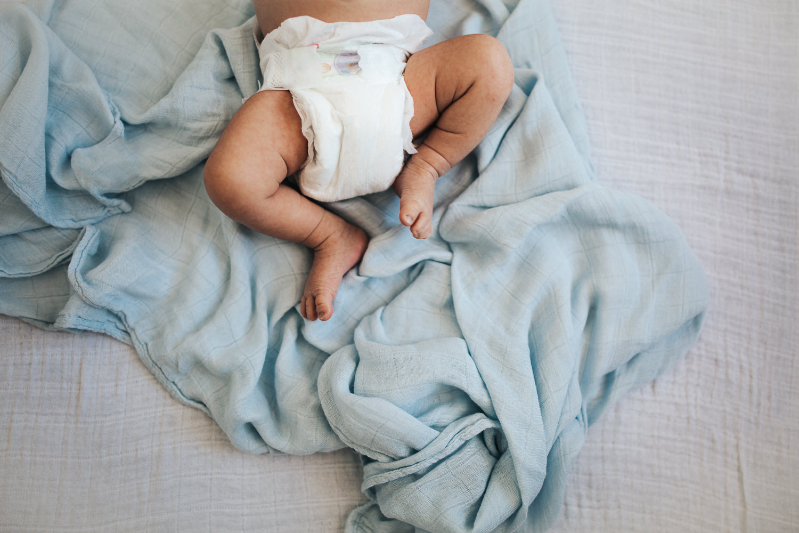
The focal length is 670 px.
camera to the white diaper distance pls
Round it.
The distance from the camera to the white diaper is 0.51 meters.
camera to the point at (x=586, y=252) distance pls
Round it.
The distance from the camera to the point at (x=586, y=252) is 0.56 meters.
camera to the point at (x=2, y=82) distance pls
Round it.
The distance from the camera to the point at (x=2, y=82) is 0.54 meters.
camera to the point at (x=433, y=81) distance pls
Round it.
The distance from the camera to the point at (x=433, y=81) is 0.54 meters.
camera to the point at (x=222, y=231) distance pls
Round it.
The distance from the camera to the point at (x=222, y=231) is 0.58 meters.
